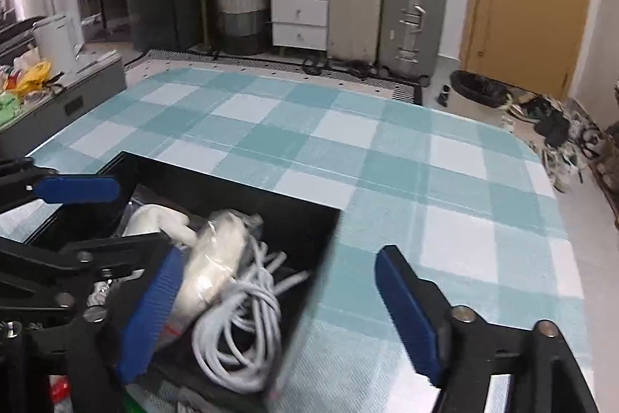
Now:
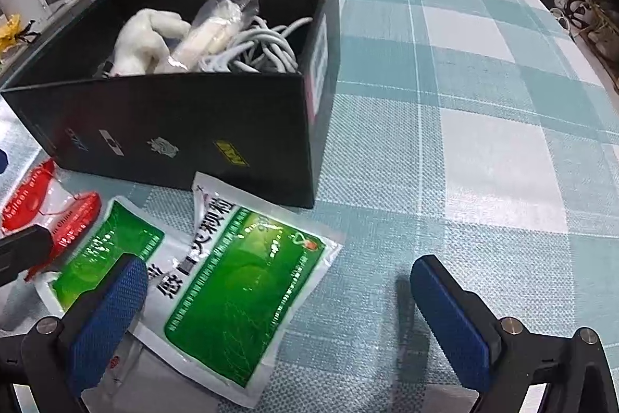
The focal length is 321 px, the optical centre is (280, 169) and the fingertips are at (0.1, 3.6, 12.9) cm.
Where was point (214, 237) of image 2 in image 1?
out of view
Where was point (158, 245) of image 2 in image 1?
out of view
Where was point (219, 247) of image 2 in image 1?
out of view
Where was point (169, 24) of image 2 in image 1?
[175, 231]
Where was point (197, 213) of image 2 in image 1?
out of view
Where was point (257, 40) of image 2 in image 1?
[250, 295]
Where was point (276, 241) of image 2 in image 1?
out of view
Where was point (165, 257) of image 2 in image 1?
out of view
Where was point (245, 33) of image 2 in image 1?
[241, 283]
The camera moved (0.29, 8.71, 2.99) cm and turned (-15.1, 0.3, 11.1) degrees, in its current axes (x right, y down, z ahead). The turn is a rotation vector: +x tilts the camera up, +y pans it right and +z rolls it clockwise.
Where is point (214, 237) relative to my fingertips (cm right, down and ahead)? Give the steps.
Same point in image 1: out of view, so can't triangulate
Depth ≈ 12.2 cm
Right of the camera = (x − centre x) × depth ÷ focal length = (214 − 280) × 12.2 ÷ 321 = -2.5 cm
Down from the camera = (y − centre y) × depth ÷ focal length = (237 − 169) × 12.2 ÷ 321 = 2.6 cm
Offset = (right, down, depth) − fingertips = (-2.5, 2.6, 12.2) − (0.1, 3.6, 12.9) = (-2.6, -1.0, -0.7) cm
Between the fingers? maybe
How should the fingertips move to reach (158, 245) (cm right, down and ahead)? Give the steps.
Same point in image 1: out of view, so can't triangulate
Depth ≈ 13.4 cm
Right of the camera ≈ -5.5 cm
Down from the camera ≈ 3.4 cm
Offset = (right, down, depth) − fingertips = (-5.5, 3.4, 13.4) − (0.1, 3.6, 12.9) = (-5.6, -0.2, 0.5) cm
Between the fingers? no
